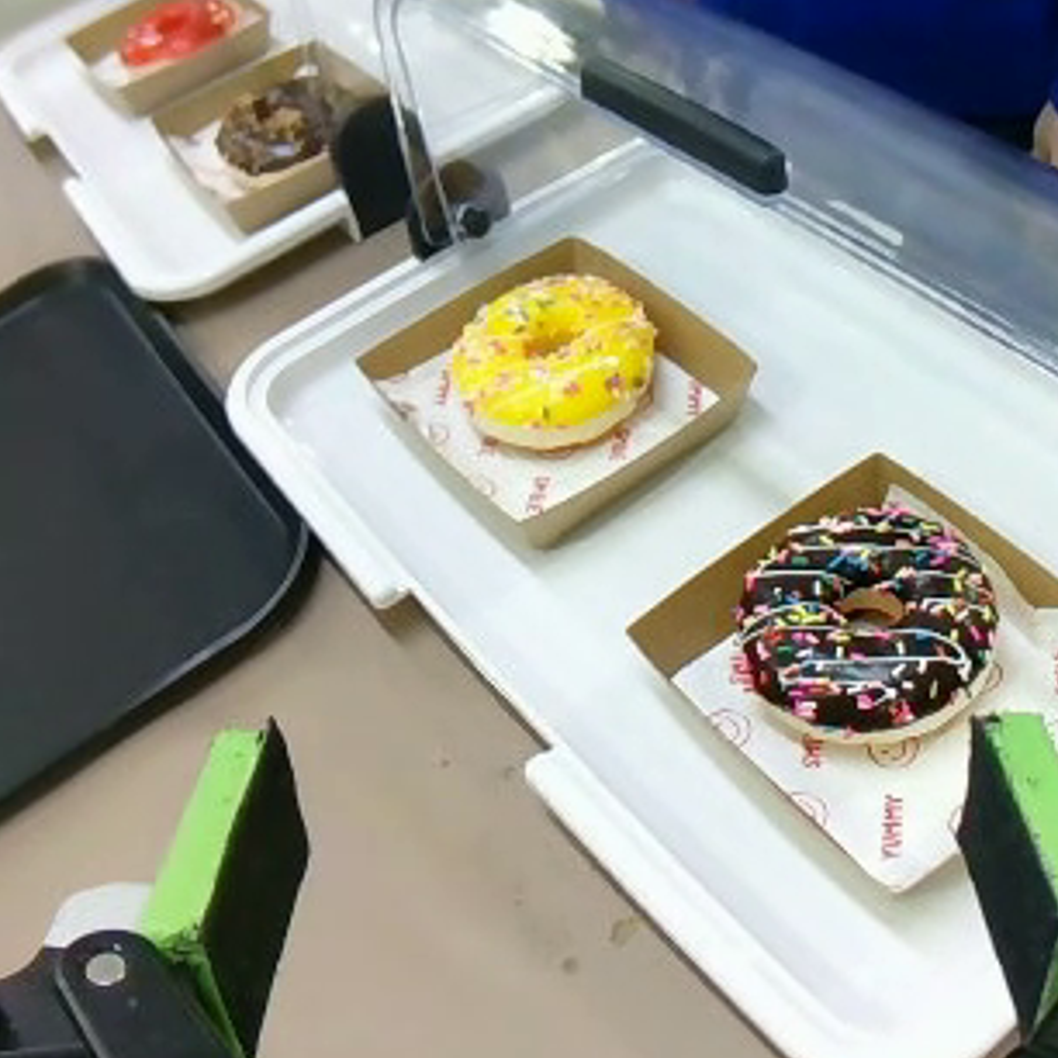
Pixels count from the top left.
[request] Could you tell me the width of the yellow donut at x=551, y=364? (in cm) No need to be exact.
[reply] 9 cm
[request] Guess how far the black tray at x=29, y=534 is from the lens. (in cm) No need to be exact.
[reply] 55 cm
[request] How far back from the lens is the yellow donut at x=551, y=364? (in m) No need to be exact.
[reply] 0.54 m
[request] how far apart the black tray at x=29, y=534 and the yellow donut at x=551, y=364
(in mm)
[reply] 279 mm
